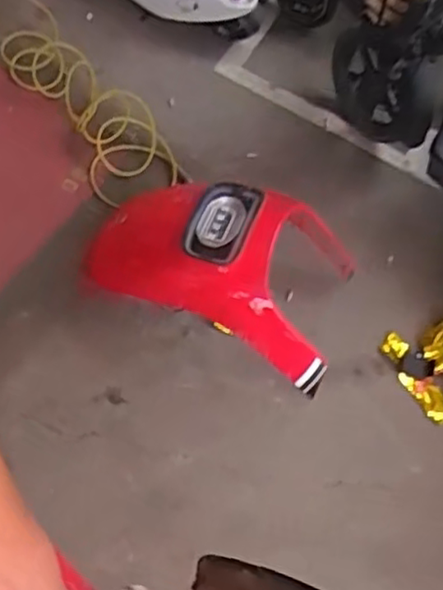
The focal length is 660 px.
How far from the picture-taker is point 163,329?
1521mm

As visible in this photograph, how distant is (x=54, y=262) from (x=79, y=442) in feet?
1.50

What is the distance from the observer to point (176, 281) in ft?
4.76

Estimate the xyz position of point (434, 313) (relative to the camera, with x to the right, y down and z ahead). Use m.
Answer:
(0.516, 0.047, 1.683)

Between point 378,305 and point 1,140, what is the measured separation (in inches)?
40.60

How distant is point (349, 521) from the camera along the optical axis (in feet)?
4.54

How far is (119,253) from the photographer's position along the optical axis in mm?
1523

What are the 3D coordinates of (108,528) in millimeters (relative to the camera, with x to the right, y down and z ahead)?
(-228, 470, 1291)

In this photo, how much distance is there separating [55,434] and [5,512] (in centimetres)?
94.2

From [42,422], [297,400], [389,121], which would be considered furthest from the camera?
[389,121]

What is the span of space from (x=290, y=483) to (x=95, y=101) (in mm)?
1019

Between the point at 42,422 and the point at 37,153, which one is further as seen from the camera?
the point at 37,153

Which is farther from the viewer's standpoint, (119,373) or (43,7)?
(43,7)

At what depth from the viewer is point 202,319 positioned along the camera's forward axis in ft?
5.00

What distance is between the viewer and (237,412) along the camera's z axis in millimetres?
1422

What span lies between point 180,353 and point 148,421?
185mm

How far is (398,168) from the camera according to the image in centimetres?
190.2

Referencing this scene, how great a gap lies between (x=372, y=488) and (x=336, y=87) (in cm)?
110.9

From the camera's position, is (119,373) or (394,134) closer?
(119,373)

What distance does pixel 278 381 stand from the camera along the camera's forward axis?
4.892 ft

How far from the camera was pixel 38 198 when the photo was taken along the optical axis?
1.59m

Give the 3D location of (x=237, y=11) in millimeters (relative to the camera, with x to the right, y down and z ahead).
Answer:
(36, -735, 1771)

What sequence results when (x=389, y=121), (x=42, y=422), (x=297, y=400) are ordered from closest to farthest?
(x=42, y=422), (x=297, y=400), (x=389, y=121)
